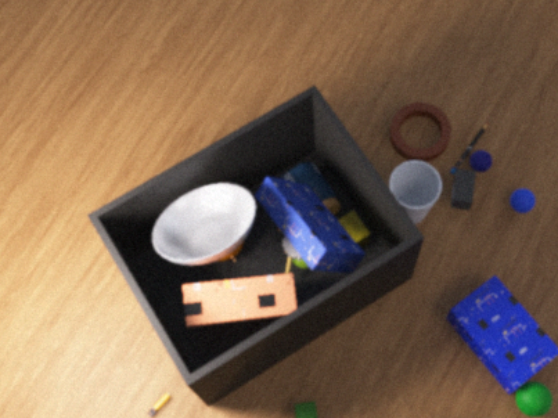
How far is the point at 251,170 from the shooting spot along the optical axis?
1.476 meters

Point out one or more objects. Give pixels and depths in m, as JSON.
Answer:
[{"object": "ball", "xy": [522, 201], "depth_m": 1.463}, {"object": "block", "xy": [463, 190], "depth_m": 1.479}, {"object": "bowl", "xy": [205, 224], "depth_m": 1.377}]

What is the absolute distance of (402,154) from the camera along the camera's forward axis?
1.539 metres

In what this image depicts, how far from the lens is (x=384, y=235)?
56.48 inches

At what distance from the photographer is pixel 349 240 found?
134.5cm

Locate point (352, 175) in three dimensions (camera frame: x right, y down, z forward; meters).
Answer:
(0.120, -0.055, 1.408)

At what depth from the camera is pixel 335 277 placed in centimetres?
147.5

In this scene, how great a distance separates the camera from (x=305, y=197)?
139.1 centimetres

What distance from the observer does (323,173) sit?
154.3 centimetres

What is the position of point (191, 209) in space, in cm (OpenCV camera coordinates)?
(-13.7, 0.1, 138.7)

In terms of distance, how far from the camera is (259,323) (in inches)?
57.32
